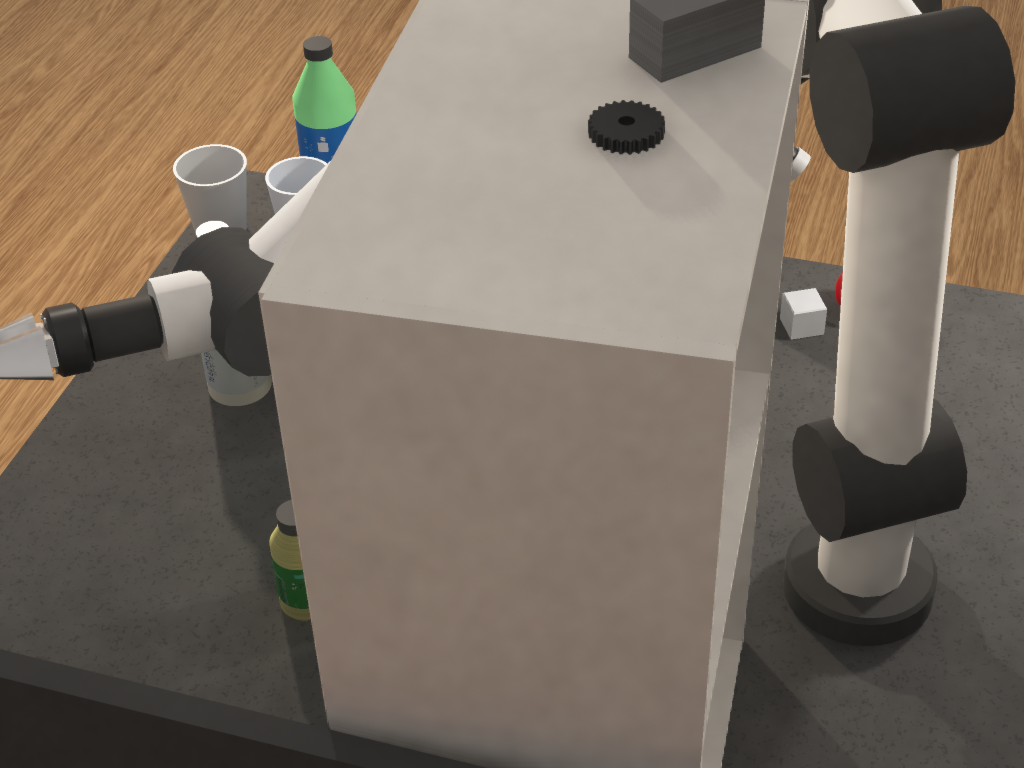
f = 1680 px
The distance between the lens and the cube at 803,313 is 1.7 m.
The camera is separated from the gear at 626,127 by 0.9 m.
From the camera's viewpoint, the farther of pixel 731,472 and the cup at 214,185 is the cup at 214,185.
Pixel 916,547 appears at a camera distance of 1.4 m.
